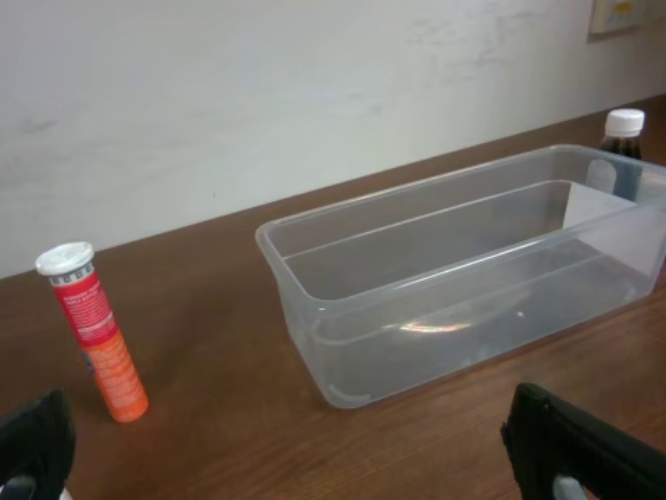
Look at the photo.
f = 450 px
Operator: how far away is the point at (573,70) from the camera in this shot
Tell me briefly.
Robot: The point at (573,70) sits 33.4 inches from the camera.
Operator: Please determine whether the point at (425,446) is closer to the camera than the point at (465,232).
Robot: yes
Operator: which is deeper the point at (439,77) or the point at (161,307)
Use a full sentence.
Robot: Seen from the camera, of the point at (439,77) and the point at (161,307) the further one is the point at (439,77).
